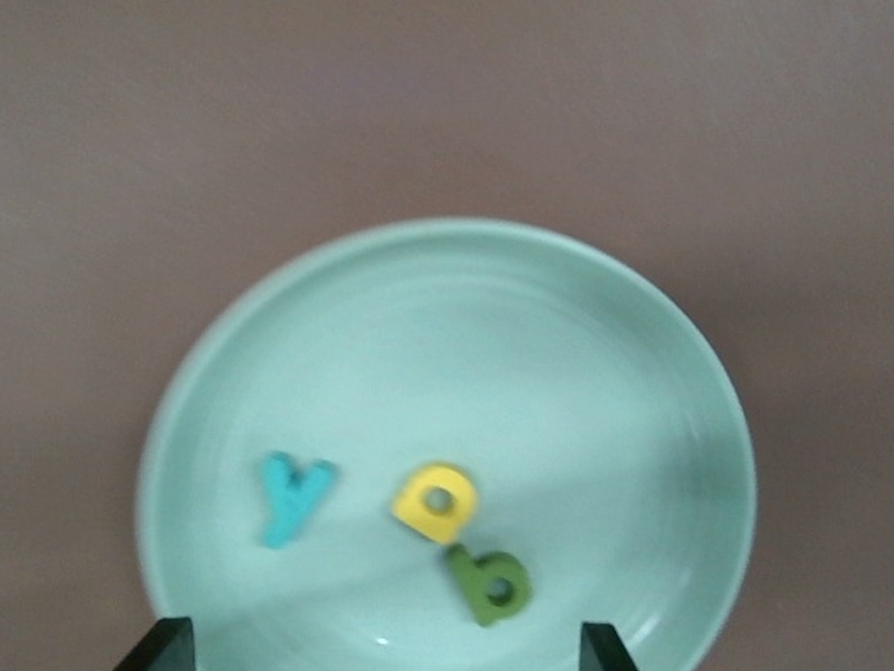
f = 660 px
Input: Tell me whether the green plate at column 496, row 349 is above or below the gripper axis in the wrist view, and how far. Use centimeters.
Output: Should be 6.9cm up.
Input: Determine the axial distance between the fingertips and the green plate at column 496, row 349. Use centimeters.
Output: Approx. 6.3cm.
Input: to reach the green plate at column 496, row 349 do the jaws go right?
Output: Yes.
